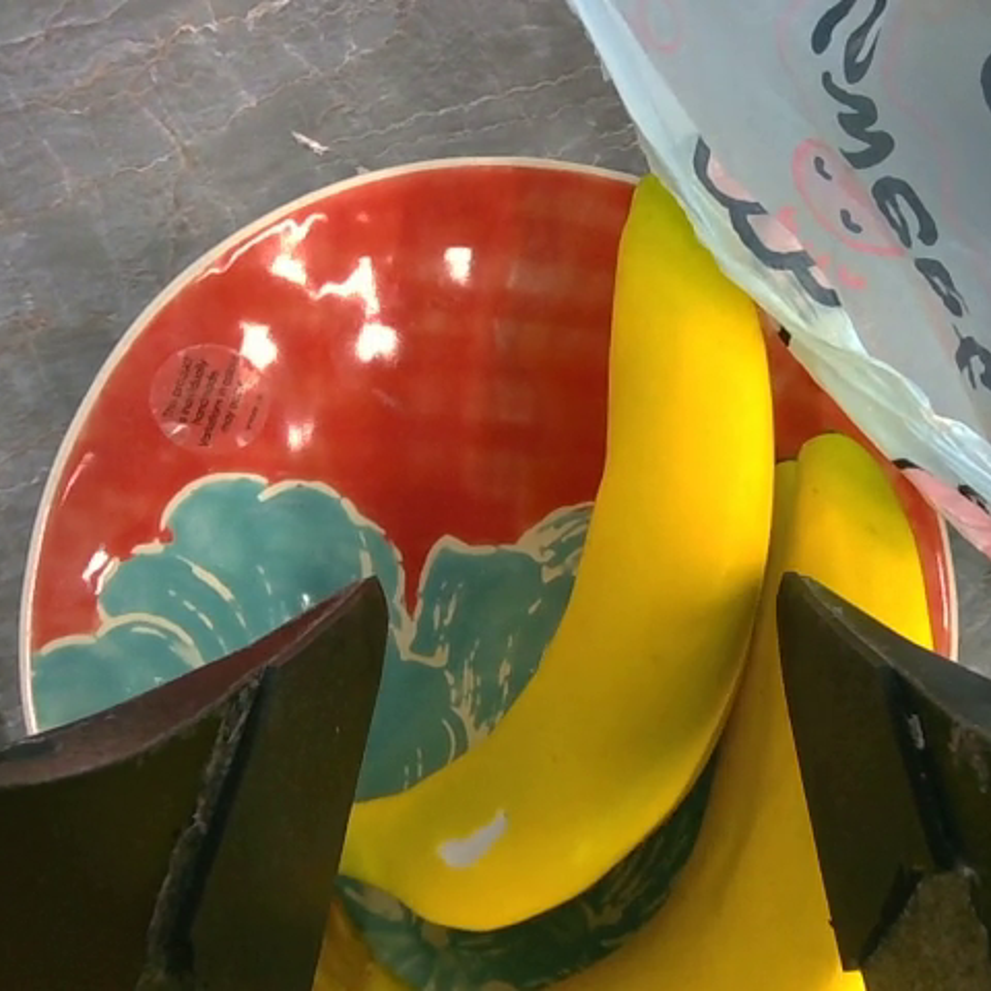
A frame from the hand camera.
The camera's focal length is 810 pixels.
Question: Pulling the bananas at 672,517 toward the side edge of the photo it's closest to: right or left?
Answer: right

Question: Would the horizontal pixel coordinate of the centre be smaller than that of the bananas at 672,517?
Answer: yes

